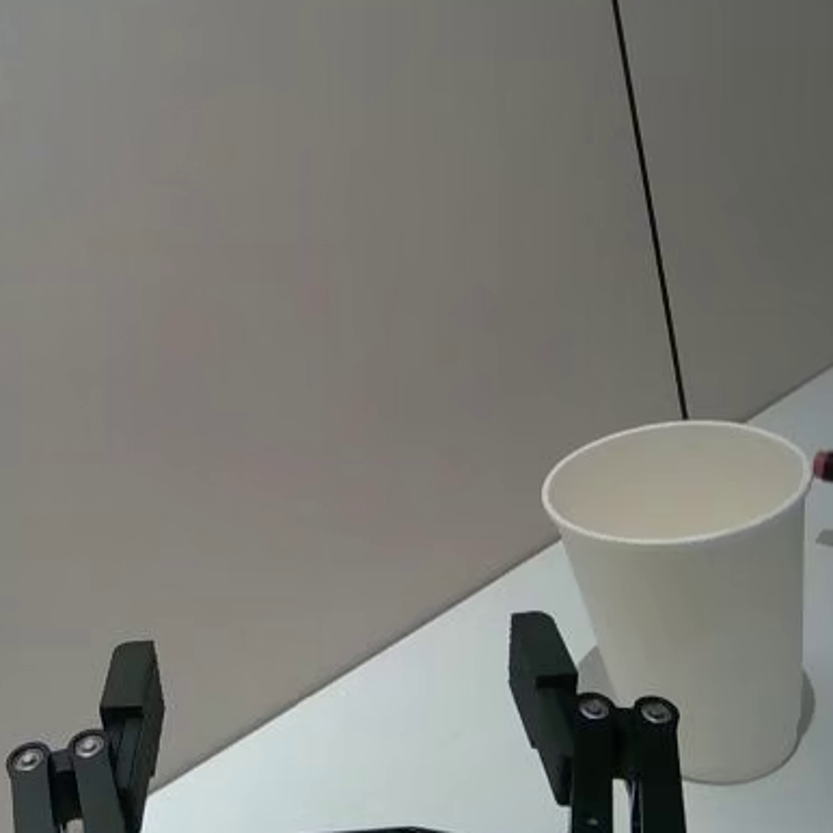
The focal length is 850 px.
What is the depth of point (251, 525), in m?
0.392
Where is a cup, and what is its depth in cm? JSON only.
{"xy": [678, 516], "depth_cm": 32.3}
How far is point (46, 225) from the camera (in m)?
0.334
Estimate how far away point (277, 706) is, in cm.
41.1
